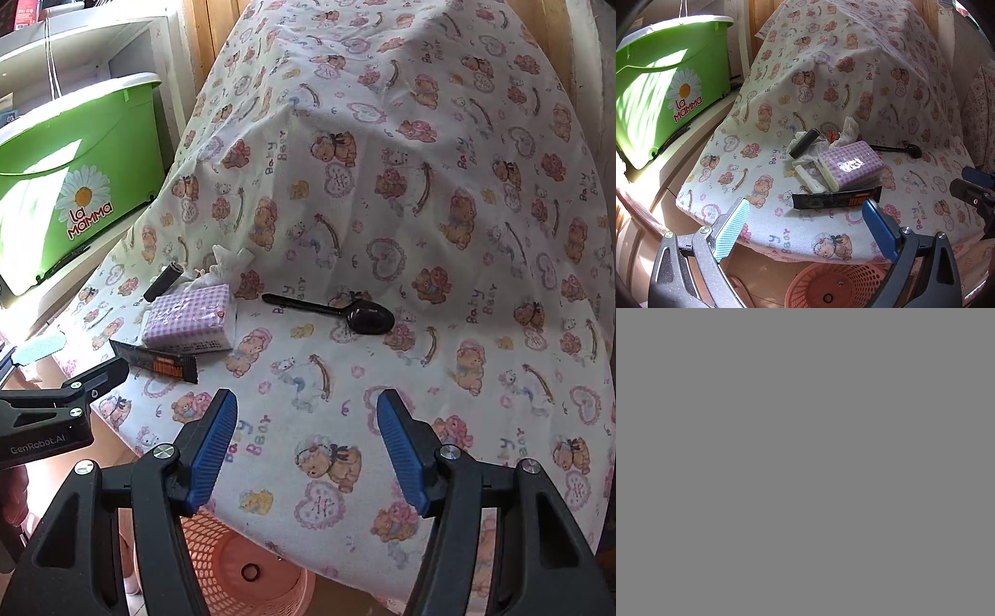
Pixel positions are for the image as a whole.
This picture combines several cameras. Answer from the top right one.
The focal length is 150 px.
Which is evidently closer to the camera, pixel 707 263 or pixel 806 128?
pixel 707 263

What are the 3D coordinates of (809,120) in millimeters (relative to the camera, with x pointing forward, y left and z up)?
(231, -7, 61)

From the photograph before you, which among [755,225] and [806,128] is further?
[806,128]

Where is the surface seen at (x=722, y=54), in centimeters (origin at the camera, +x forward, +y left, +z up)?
(30.5, 24.8, 31.5)

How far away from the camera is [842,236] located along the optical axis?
0.125 meters

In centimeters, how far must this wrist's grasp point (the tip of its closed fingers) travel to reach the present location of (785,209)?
3.7

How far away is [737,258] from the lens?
423 mm

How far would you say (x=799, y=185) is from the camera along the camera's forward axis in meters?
0.176

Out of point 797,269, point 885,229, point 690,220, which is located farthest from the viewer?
point 797,269

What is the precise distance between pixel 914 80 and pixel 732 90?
53.4 cm

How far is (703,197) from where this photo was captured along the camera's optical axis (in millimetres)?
157

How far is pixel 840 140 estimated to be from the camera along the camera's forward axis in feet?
0.635

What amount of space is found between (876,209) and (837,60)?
0.727ft

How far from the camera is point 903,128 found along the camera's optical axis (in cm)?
22.1

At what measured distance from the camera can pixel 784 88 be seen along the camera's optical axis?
212mm

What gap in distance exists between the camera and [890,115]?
214 mm

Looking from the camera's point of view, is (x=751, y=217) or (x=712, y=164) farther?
(x=712, y=164)

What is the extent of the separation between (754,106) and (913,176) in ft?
0.906

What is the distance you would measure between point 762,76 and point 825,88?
15.8 centimetres

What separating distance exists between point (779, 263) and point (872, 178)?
1.565 ft

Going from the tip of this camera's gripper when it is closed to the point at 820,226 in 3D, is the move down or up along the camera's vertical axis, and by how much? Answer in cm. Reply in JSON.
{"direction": "down", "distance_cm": 3.5}

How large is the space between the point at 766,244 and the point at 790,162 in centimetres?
11.5

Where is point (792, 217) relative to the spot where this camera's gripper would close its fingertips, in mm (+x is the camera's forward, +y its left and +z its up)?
(14, 12, -28)

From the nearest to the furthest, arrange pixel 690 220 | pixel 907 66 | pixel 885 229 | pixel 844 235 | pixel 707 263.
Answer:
pixel 707 263 < pixel 885 229 < pixel 844 235 < pixel 907 66 < pixel 690 220

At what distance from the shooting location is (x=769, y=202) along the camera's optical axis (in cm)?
15.8

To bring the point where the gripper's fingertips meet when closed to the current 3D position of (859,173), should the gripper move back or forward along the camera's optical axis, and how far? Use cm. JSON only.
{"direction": "forward", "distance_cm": 2.1}

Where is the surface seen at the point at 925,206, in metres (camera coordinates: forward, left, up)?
(0.137, -0.161, -0.064)
